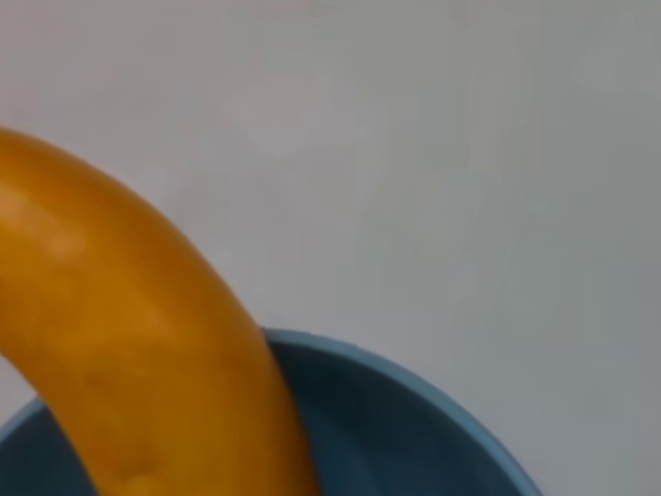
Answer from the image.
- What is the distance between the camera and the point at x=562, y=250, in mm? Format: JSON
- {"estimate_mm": 251}
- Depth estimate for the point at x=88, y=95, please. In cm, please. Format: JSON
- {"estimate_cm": 31.0}
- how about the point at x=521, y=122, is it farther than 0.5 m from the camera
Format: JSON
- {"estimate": false}
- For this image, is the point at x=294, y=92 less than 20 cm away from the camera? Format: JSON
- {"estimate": false}
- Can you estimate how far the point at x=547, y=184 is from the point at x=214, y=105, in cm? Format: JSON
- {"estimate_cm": 11.5}
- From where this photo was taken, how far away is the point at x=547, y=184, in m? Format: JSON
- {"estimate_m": 0.260}
